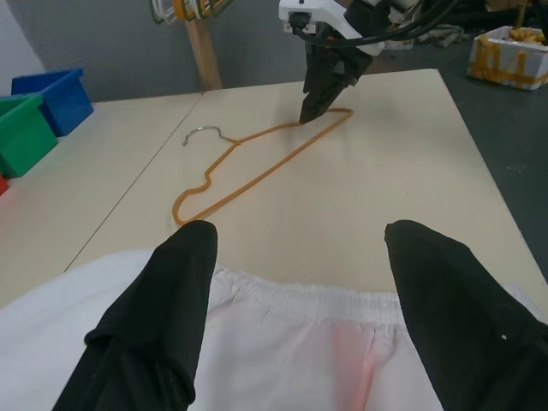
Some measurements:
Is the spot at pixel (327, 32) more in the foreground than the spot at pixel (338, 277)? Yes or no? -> No.
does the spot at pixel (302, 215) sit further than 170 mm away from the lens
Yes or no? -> Yes.
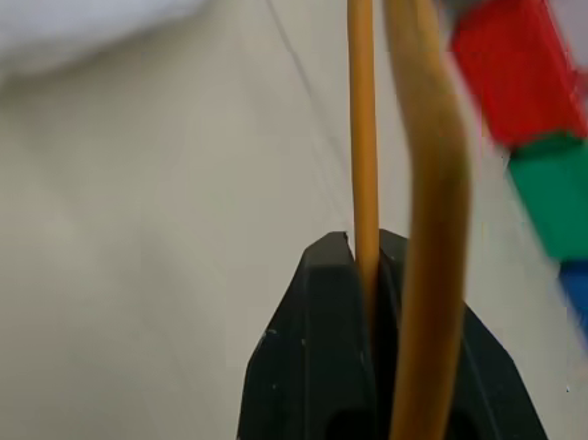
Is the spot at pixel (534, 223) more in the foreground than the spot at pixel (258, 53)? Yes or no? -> No.
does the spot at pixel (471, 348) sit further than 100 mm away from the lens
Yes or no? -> No.
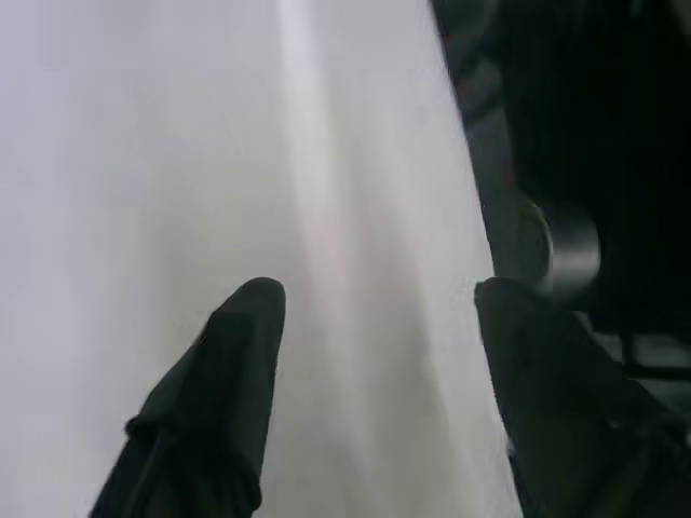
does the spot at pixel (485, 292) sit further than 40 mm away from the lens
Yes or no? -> Yes.
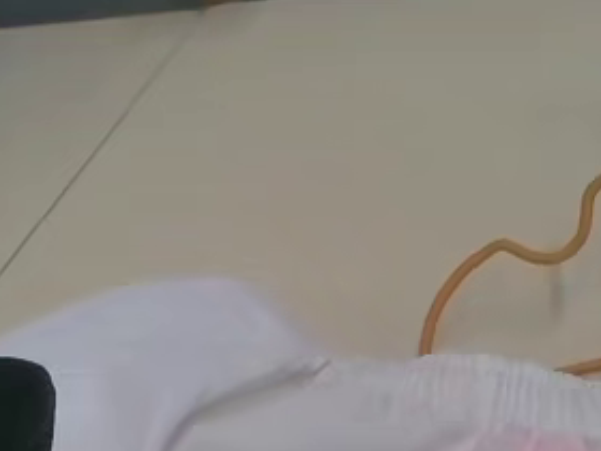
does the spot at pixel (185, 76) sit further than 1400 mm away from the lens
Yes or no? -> No.
